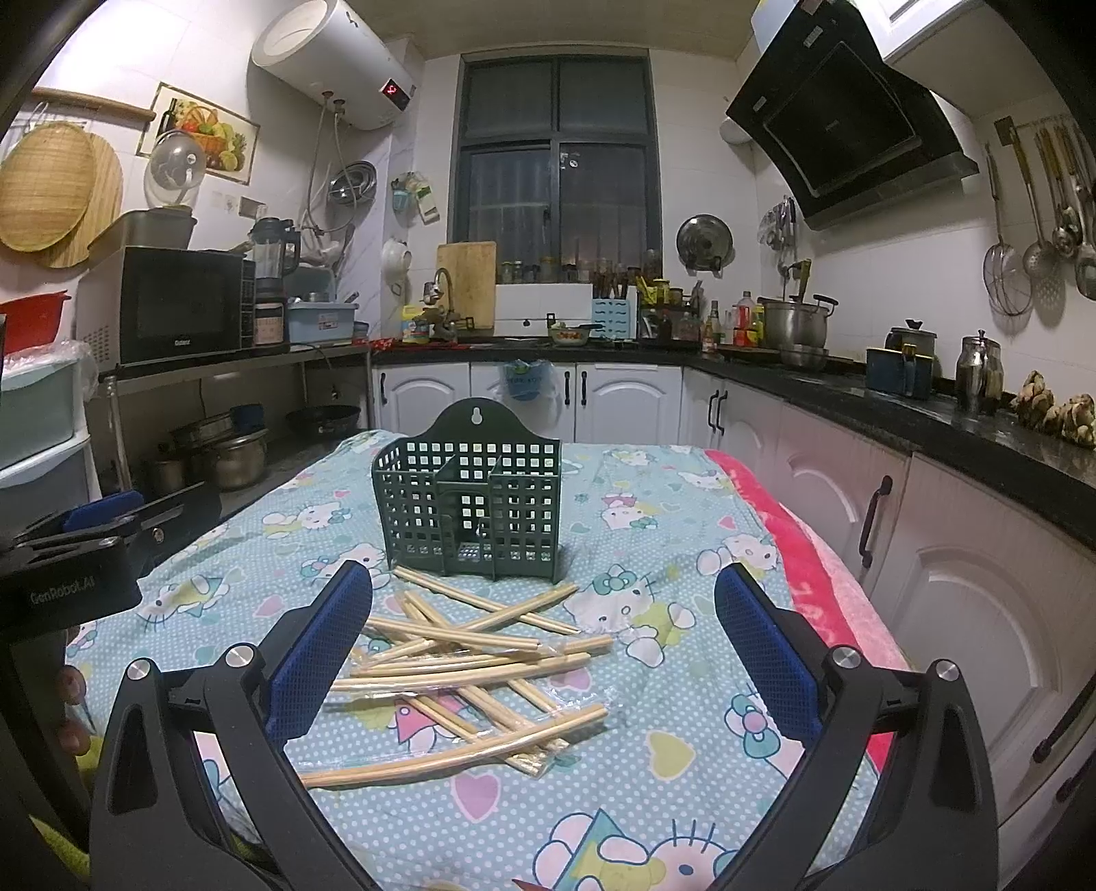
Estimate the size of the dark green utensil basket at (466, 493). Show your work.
True size ≈ 17.4 cm
Opposite edges: (463, 573), (468, 399)
Size in the image = sqrt((468 - 463)^2 + (573 - 399)^2) = 174 px
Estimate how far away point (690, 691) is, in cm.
23.9
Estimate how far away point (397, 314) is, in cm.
198.7
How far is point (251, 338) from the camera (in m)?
0.93
